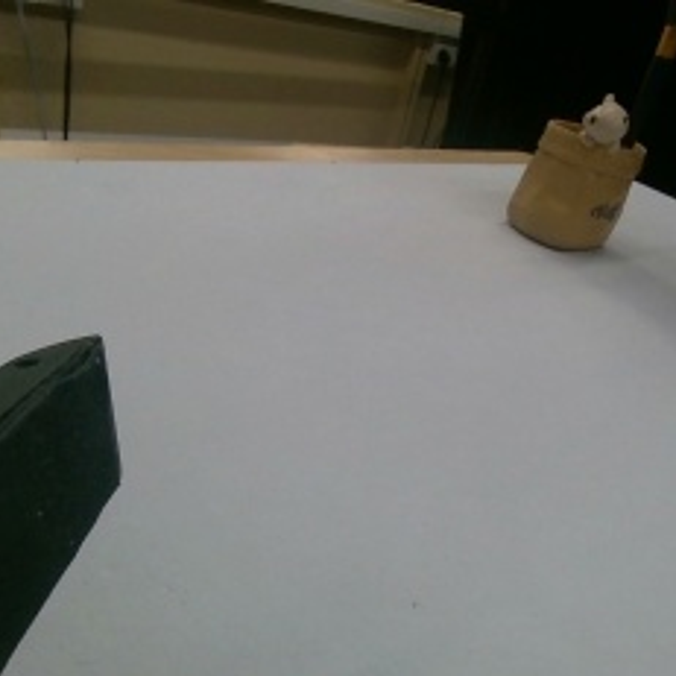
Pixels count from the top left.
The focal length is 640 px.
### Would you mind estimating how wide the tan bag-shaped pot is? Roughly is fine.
73 millimeters

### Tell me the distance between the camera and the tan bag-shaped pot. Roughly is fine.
443 millimeters

